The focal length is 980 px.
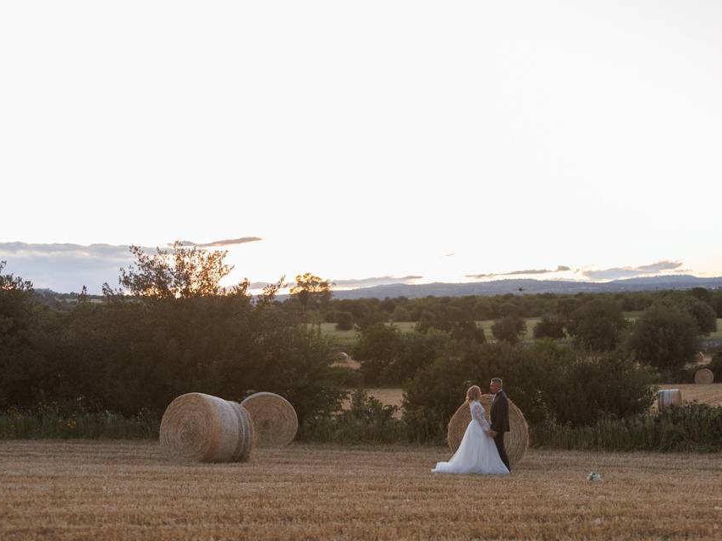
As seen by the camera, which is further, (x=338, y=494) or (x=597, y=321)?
(x=597, y=321)

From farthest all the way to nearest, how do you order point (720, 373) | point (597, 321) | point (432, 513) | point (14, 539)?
point (597, 321) → point (720, 373) → point (432, 513) → point (14, 539)

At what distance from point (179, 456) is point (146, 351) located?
616 centimetres

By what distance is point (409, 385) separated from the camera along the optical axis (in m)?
23.3

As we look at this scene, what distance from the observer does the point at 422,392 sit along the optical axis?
22530mm

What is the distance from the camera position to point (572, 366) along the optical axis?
892 inches

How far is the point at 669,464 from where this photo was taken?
17.4 meters

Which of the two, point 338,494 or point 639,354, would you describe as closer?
point 338,494

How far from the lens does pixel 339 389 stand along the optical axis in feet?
78.6

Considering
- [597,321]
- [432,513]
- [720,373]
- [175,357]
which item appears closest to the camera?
[432,513]

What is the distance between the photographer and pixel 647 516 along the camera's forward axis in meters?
10.8

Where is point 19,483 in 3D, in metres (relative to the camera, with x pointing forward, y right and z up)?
(13.11, -4.55, -2.84)

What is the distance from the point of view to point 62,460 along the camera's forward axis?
56.3 feet

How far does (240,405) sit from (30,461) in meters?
4.60

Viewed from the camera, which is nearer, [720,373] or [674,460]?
[674,460]

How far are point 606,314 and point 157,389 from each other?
155 ft

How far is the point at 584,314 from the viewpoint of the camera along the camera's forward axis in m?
66.2

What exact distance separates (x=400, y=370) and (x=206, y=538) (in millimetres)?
43049

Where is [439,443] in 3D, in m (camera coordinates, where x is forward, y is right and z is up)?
(21.51, 1.73, -3.81)

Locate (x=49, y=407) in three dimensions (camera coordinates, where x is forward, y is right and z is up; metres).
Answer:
(23.74, -7.52, -3.30)

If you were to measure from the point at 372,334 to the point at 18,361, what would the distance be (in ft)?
99.7

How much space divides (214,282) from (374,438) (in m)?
5.74

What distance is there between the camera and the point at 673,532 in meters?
10.1
